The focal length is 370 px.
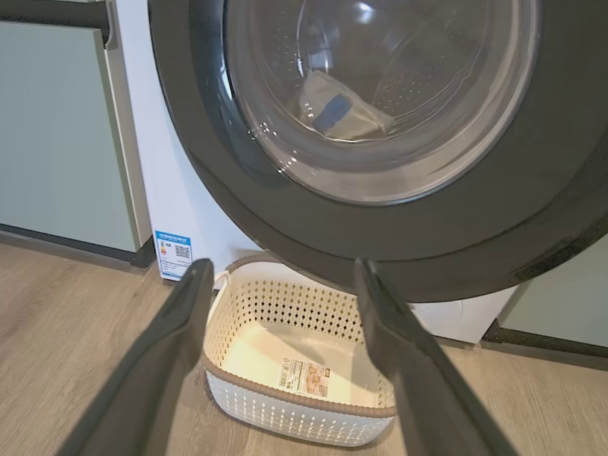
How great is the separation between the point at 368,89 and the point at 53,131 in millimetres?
463

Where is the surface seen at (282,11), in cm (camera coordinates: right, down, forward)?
(-2.4, -24.3, 39.7)

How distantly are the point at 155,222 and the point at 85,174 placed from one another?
0.436 ft

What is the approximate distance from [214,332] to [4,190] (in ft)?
1.561

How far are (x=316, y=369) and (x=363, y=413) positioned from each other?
0.198 metres

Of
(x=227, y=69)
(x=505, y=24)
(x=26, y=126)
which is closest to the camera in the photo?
(x=505, y=24)

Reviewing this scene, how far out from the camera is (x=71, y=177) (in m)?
0.568

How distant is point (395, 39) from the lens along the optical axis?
1.280 ft

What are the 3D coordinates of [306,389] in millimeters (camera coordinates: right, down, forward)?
(3, 246, 564)

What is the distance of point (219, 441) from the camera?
0.496m

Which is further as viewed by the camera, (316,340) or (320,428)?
(316,340)

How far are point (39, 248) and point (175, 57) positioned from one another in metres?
0.620

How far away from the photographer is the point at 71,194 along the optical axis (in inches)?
23.30

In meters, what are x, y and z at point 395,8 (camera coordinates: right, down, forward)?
(0.095, -0.228, 0.372)

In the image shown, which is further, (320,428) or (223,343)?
(223,343)

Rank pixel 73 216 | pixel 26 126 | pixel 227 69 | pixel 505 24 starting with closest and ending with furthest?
pixel 505 24 < pixel 227 69 < pixel 26 126 < pixel 73 216

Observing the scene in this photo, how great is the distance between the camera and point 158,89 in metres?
0.451

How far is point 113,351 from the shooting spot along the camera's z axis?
1.968ft

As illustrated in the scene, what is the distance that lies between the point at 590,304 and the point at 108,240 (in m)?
0.789

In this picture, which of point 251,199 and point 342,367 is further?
point 342,367

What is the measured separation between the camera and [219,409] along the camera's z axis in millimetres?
532

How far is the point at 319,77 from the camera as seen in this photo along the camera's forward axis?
433 mm

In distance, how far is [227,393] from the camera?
449mm
